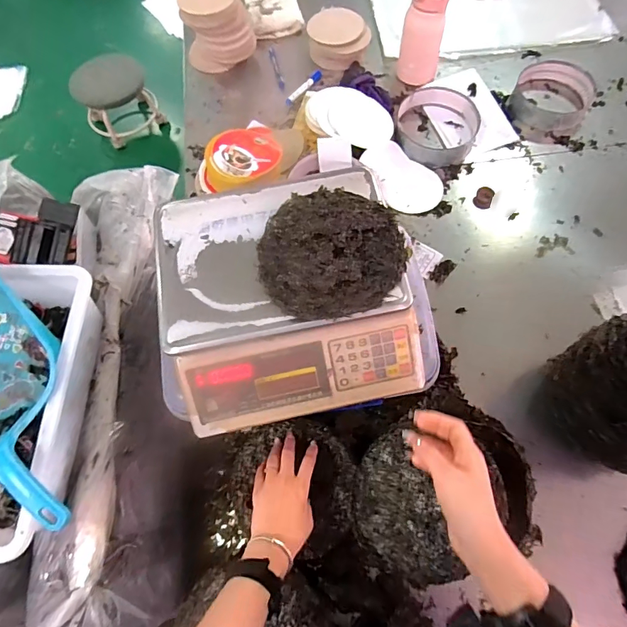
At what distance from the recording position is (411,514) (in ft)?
1.848

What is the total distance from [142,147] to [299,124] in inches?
45.61

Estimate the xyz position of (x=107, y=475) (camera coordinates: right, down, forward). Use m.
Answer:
(-0.275, 0.217, 0.564)

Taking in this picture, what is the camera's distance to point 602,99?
1043 mm

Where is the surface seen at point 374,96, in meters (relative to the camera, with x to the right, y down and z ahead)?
(0.145, -0.518, 1.015)

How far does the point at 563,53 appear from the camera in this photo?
110.9 cm

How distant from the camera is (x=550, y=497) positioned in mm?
703

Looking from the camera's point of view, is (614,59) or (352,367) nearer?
(352,367)

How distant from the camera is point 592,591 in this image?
65.1cm

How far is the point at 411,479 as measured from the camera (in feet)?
1.881

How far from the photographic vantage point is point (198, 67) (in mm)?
1074

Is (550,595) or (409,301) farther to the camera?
(409,301)

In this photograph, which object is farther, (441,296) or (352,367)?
(441,296)

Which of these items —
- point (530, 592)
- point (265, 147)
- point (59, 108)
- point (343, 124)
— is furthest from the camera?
point (59, 108)

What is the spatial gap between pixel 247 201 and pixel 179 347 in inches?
8.83

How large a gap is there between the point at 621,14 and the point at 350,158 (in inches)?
37.13

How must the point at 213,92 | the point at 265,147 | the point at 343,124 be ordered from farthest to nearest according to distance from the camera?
the point at 213,92, the point at 343,124, the point at 265,147

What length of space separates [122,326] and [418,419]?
46.0cm

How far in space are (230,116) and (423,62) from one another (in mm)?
487

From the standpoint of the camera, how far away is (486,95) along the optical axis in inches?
40.68

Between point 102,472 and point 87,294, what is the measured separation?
237 millimetres

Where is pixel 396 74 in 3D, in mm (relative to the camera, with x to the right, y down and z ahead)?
(211, -608, 1082)

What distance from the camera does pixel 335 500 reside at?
2.078ft
